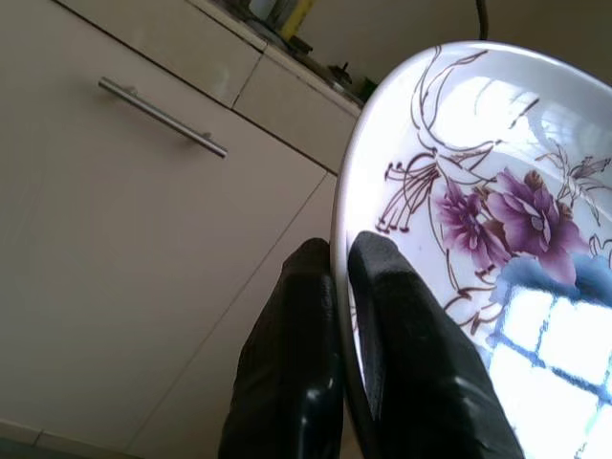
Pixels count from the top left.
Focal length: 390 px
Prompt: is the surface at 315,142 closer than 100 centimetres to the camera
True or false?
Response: true

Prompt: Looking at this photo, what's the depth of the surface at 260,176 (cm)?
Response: The surface at 260,176 sits about 47.3 centimetres away.

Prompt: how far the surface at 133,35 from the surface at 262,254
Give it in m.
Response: About 0.295 metres apart.

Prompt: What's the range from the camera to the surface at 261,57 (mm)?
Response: It's about 402 millimetres away.

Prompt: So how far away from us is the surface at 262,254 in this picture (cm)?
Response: About 53.5 centimetres from the camera.

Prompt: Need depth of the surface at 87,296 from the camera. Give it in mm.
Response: Maybe 539 millimetres.

